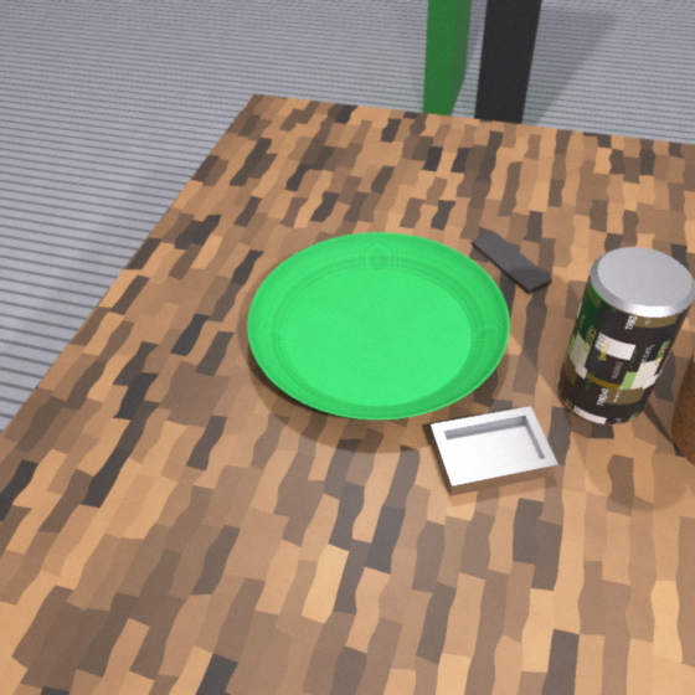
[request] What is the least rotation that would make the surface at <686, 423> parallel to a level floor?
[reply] 83°
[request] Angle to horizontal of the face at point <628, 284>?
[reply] 0°
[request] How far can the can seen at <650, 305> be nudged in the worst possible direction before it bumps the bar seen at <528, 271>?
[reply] 3.4 inches
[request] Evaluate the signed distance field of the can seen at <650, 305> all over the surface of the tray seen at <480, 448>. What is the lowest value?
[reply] 1.2 inches
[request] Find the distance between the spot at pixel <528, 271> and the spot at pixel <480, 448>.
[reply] 8.0 inches
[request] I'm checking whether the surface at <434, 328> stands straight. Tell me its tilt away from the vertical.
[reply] 90°
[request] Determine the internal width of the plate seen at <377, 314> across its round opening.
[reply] 8.3 inches
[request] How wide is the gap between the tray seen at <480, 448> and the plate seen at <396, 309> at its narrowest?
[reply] 0.4 inches
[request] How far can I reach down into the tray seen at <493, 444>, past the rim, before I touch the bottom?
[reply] 0.3 inches
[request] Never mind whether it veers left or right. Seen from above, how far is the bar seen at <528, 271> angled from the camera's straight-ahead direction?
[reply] 29°
